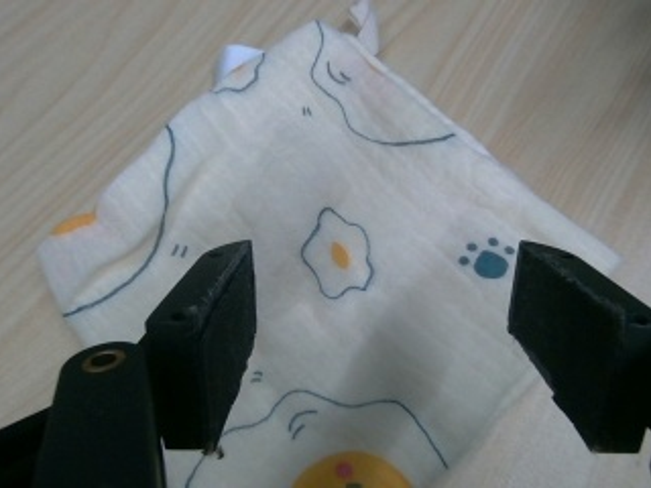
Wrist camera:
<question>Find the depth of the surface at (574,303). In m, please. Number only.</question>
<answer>0.077</answer>
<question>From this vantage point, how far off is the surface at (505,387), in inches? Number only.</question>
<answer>5.3</answer>
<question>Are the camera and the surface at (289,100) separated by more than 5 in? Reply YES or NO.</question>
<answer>YES</answer>
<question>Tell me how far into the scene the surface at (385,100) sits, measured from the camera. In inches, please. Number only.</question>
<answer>6.6</answer>
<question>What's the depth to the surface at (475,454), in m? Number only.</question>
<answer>0.137</answer>
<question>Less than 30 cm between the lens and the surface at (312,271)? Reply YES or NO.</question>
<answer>YES</answer>
